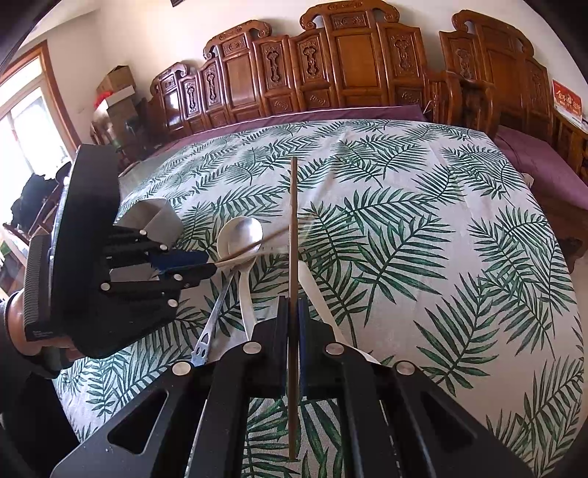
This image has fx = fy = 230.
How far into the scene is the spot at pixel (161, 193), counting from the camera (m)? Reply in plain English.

It's about 0.459 meters away.

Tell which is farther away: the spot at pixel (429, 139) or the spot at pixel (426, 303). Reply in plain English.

The spot at pixel (429, 139) sits farther back.

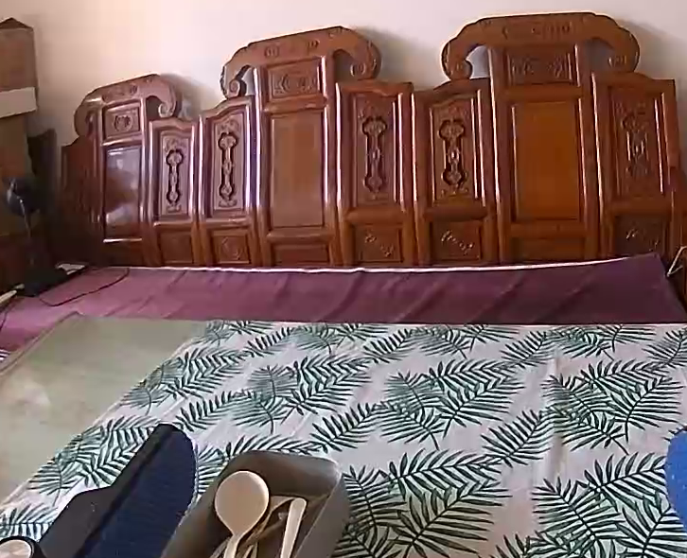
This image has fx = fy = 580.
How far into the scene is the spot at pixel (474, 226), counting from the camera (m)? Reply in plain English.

It's about 1.489 meters away.

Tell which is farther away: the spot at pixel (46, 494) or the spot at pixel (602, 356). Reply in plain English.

The spot at pixel (602, 356) sits farther back.

